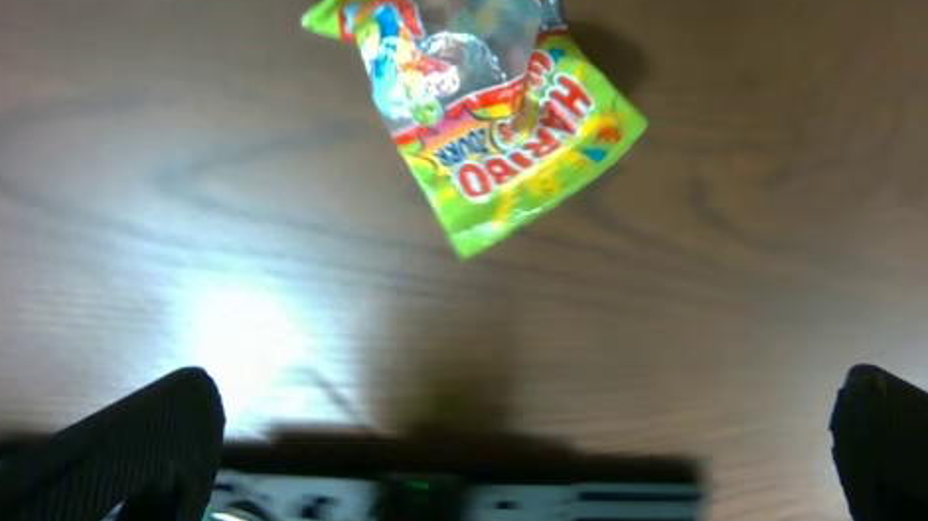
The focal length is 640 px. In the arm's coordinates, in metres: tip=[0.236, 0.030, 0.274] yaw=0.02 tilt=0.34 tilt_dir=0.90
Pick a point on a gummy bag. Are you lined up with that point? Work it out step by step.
Gummy bag: at (512, 123)
Spot straight below the gripper: (411, 163)
Offset right in the picture: about 0.053 m
Offset up in the picture: about 0.024 m
Picture right, in the arm's axes = (cos(yaw), sin(yaw)) = (cos(0.02), sin(0.02)) = (1.000, 0.020)
Picture up, in the arm's axes = (-sin(yaw), cos(yaw)) = (-0.020, 1.000)
Move = offset right * picture right + offset up * picture up = 0.053 * (1.000, 0.020) + 0.024 * (-0.020, 1.000) = (0.053, 0.025) m
Goal = tip + move = (0.236, 0.030) + (0.053, 0.025) = (0.289, 0.055) m
Length of the move = sqrt(0.053^2 + 0.025^2) = 0.059 m
Lined up (within 0.02 m)? 0.059 >= 0.02, so no
